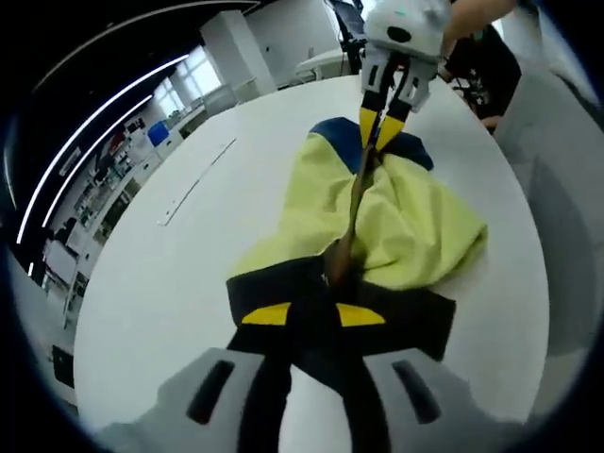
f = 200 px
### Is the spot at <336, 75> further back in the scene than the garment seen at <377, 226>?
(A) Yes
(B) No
A

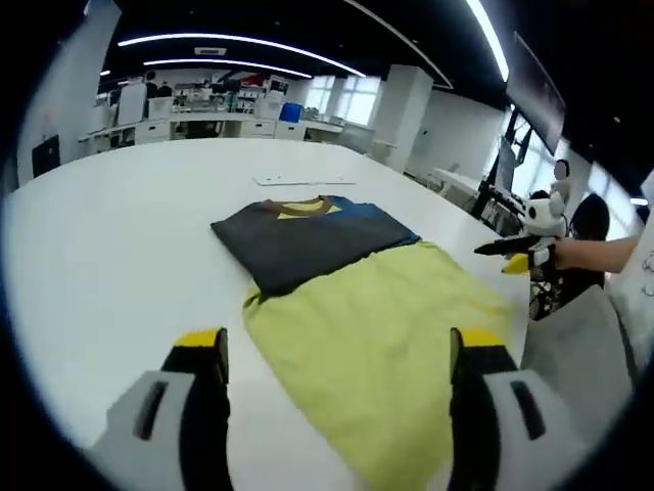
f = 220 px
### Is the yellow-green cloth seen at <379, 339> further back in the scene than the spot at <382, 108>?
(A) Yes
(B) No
B

